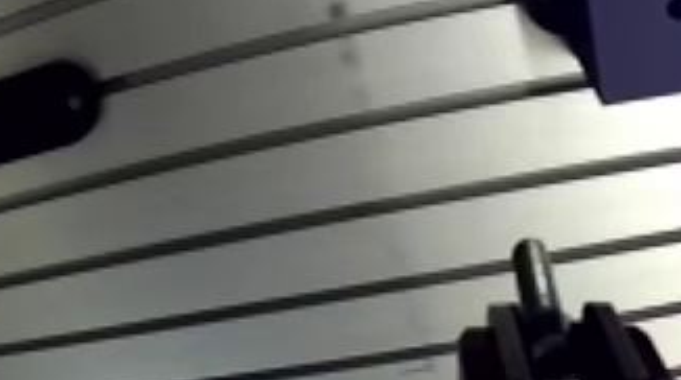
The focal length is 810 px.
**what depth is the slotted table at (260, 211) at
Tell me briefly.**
I'd estimate 438mm.

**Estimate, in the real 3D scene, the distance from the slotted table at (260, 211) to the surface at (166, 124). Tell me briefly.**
Just about 70mm.

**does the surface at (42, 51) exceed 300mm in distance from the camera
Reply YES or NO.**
YES

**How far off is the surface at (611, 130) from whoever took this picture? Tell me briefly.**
397mm, roughly.

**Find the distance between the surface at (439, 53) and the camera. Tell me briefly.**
It's 390mm away.

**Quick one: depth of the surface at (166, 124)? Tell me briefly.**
Close to 420mm.

